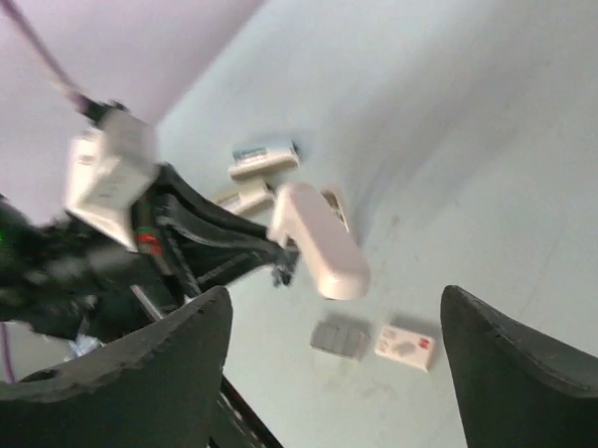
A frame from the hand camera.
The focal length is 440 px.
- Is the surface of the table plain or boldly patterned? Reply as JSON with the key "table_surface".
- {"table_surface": "plain"}
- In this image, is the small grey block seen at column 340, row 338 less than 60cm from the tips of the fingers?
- Yes
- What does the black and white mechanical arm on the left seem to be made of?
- It seems to be made mostly of plastic.
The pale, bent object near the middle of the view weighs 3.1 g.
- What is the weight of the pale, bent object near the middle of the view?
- 3.1 g
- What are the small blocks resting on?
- A pale grey tabletop
